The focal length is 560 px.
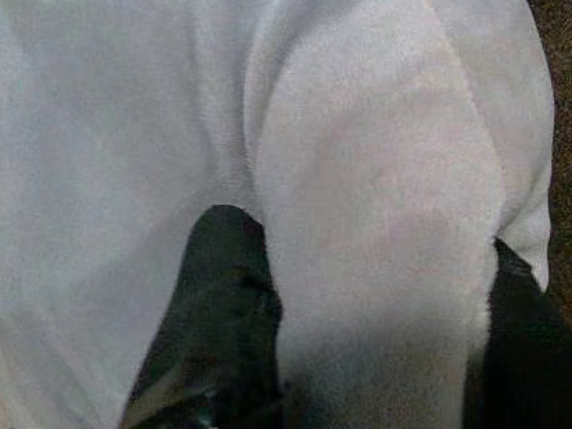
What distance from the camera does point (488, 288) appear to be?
6.0cm

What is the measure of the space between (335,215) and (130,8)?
0.065 metres

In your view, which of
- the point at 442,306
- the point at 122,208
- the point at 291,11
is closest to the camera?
the point at 442,306

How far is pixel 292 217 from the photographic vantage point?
2.70 inches

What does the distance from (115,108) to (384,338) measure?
7.5 cm

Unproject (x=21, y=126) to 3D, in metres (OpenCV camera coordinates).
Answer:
(-0.061, -0.020, 0.132)

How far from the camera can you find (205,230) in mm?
79

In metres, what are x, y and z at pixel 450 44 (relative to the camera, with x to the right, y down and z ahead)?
(0.023, -0.024, 0.077)

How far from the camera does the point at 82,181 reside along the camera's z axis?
0.387 feet

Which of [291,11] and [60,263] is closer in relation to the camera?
[291,11]

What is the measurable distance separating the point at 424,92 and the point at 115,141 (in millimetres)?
66

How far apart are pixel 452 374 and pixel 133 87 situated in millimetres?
78

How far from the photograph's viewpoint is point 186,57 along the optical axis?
0.320ft

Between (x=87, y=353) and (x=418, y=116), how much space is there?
91mm

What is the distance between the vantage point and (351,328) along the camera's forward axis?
60 millimetres

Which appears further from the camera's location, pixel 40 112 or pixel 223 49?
pixel 40 112

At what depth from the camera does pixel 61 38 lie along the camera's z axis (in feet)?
0.392

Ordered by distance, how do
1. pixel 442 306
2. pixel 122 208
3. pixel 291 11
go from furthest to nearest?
pixel 122 208 > pixel 291 11 > pixel 442 306

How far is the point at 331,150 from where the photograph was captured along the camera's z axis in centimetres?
6.9

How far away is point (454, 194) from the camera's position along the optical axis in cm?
6.2

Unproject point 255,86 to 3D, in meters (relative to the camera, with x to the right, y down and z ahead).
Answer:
(-0.004, -0.018, 0.080)

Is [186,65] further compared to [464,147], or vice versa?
[186,65]

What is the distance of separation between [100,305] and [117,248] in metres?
0.013
